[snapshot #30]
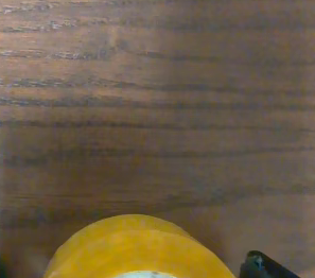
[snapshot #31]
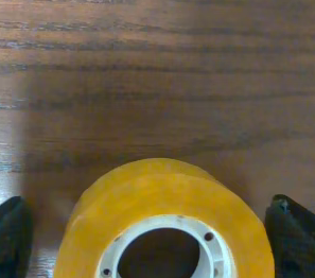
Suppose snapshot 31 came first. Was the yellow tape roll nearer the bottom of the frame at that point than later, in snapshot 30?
No
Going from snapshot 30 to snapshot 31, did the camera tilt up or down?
Down
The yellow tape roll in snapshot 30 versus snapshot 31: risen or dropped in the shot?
Dropped
